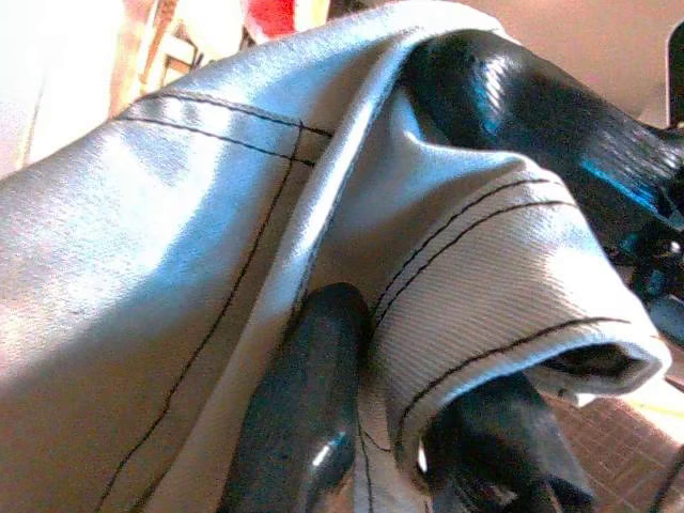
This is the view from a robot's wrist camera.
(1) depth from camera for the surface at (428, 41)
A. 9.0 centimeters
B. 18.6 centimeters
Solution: A. 9.0 centimeters
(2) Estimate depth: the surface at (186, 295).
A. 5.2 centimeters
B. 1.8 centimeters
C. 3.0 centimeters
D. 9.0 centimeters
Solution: D. 9.0 centimeters
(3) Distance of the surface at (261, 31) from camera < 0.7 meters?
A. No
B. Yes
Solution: B. Yes
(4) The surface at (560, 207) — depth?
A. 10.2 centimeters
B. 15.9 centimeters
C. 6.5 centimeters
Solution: C. 6.5 centimeters
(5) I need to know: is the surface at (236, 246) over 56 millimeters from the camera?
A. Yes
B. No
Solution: A. Yes
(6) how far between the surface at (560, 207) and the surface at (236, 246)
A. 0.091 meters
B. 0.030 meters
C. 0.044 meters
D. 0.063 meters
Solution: D. 0.063 meters
